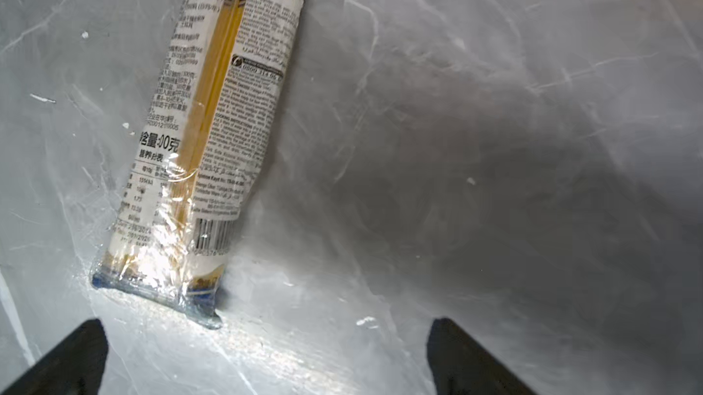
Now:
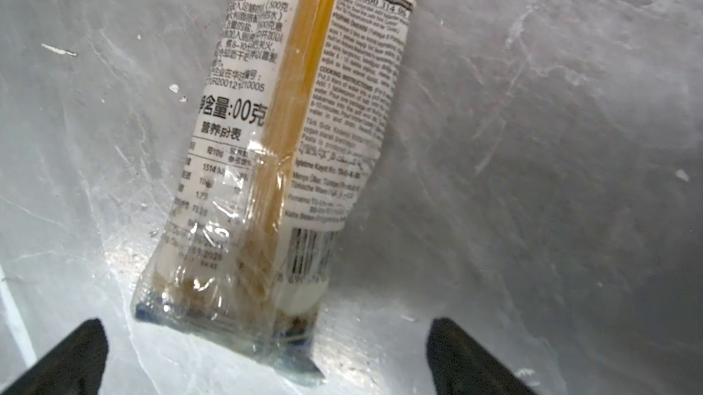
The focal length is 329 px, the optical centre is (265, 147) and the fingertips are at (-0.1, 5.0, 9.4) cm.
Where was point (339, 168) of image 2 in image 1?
[228, 179]
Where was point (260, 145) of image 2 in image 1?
[175, 165]
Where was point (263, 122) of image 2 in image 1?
[177, 150]
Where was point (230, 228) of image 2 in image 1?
[156, 219]
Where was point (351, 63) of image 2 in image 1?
[237, 110]
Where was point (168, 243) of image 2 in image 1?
[115, 232]
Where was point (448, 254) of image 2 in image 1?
[316, 238]
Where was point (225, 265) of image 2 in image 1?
[152, 244]
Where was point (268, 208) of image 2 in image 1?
[180, 206]
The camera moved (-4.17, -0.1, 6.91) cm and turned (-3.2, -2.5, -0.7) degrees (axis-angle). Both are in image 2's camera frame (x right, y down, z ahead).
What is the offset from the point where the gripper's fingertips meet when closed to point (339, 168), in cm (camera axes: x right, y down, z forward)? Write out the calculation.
Match in image 1: (228, 179)
Lens distortion: small
With the camera's turn undone = (228, 179) rotated by (3.2, 2.5, 0.7) degrees = (242, 160)
Parallax in x = 242 - 339 = -97 px
Pixels from centre = 242 - 265 = -23 px
Depth = (focal length × move right - pixels from centre × move ahead) / parallax = (329 × (-4.17) - (-23) × 6.91) / (-97) = (-1371.93 - (-158.93)) / (-97) = -1213 / (-97) = 12.5 cm
Right of the camera = (x - centre x) × depth / focal length = (339 - 265) × 12.5 / 329 = 2.8 cm
Down from the camera = (y - centre y) × depth / focal length = (168 - 147) × 12.5 / 329 = 0.8 cm
From the fingertips = (right, down, depth) - fingertips = (2.8, 0.8, 12.5) - (-0.1, 5.0, 9.4) = (2.9, -4.2, 3.1) cm
Between the fingers? no
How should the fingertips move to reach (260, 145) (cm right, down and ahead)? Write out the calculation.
Match in image 1: (175, 165)
Lens distortion: small
With the camera's turn undone = (175, 165) rotated by (3.2, 2.5, 0.7) degrees = (190, 146)
Parallax in x = 190 - 260 = -70 px
Pixels from centre = 190 - 265 = -75 px
Depth = (focal length × move right - pixels from centre × move ahead) / parallax = (329 × (-4.17) - (-75) × 6.91) / (-70) = (-1371.93 - (-518.25)) / (-70) = -853.68 / (-70) = 12.2 cm
Right of the camera = (x - centre x) × depth / focal length = (260 - 265) × 12.2 / 329 = -0.2 cm
Down from the camera = (y - centre y) × depth / focal length = (145 - 147) × 12.2 / 329 = -0.1 cm
From the fingertips = (right, down, depth) - fingertips = (-0.2, -0.1, 12.2) - (-0.1, 5.0, 9.4) = (-0.1, -5.1, 2.8) cm
Between the fingers? no
